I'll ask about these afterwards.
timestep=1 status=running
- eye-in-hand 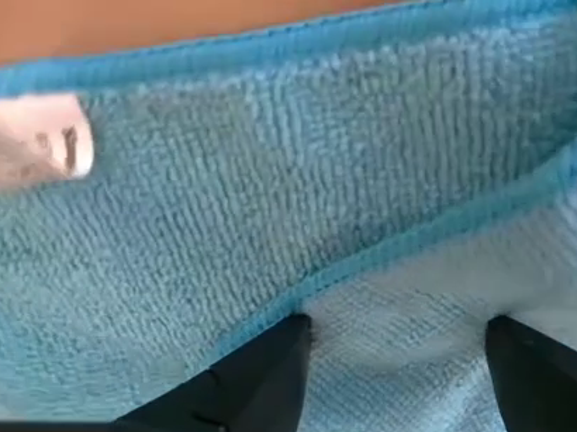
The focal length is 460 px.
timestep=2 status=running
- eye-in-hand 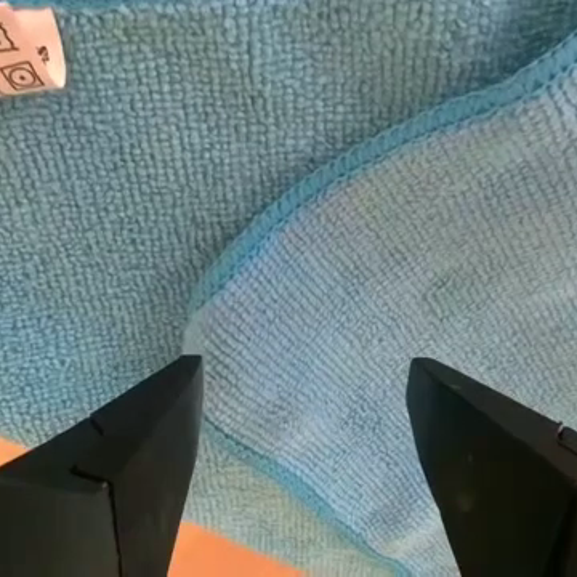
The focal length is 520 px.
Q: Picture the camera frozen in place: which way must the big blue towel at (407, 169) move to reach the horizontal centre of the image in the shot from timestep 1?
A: left
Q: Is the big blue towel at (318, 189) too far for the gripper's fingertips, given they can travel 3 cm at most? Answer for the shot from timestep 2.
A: yes
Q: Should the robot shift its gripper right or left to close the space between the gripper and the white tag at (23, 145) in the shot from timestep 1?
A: left
